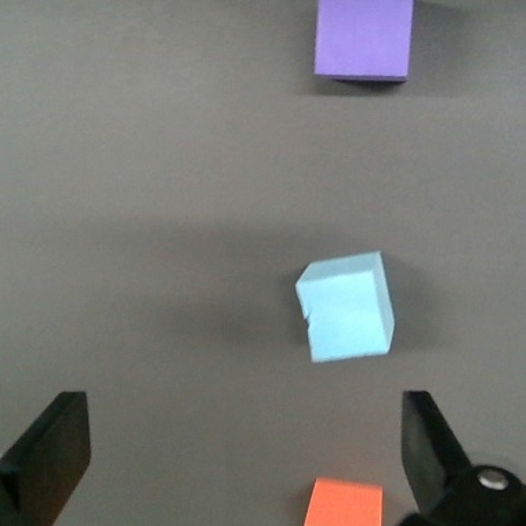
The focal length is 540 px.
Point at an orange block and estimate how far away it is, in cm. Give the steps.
Pixel: (344, 515)
Endpoints: (307, 514), (381, 514)
Size in pixels = 381 − 307 = 74 px
Physical size ≈ 6.2 cm
Depth = focal length × physical size / size in pixels = 540 × 6.2 / 74 = 45.2 cm
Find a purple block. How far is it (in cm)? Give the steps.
Pixel: (366, 15)
Endpoints: (318, 26), (410, 31)
Size in pixels = √((410 − 318)² + (31 − 26)²) = 92 px
Physical size ≈ 6.0 cm
Depth = focal length × physical size / size in pixels = 540 × 6.0 / 92 = 35.2 cm
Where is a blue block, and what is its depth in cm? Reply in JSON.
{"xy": [341, 291], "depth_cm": 37.5}
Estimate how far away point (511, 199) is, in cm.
40.1
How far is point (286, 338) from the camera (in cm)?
46.7
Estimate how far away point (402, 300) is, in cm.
43.6
